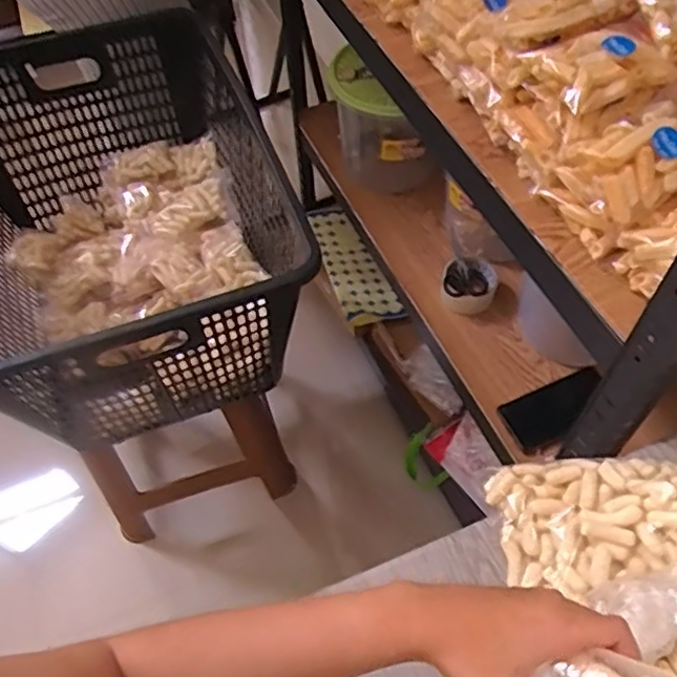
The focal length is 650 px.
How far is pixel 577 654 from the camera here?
36.2 cm

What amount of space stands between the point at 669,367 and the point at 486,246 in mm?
610

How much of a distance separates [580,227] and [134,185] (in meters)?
0.769

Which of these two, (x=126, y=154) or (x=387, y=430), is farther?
(x=387, y=430)

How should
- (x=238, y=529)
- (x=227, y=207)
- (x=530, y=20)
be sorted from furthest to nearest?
(x=238, y=529)
(x=227, y=207)
(x=530, y=20)

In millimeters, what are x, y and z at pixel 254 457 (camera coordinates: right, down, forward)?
(-171, 243, 1321)

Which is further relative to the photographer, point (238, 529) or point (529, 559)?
point (238, 529)

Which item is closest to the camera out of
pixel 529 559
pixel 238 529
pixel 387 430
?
pixel 529 559

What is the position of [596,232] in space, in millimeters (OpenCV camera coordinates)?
(244, -100, 610)

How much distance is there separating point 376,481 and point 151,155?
3.158 ft

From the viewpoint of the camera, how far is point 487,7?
704 mm

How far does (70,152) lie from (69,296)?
0.259 metres

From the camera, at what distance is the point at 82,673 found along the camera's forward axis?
347 mm

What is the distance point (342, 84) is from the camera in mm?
1103

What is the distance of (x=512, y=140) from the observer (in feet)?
2.125

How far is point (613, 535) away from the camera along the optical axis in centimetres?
50.0

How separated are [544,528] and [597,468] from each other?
68 millimetres

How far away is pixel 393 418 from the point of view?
1.541 meters

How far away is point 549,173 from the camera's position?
2.063ft

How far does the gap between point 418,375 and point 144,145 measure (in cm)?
65.9

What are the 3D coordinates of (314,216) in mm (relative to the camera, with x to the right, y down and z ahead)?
(-57, -291, 1563)

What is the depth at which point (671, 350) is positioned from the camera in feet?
1.706
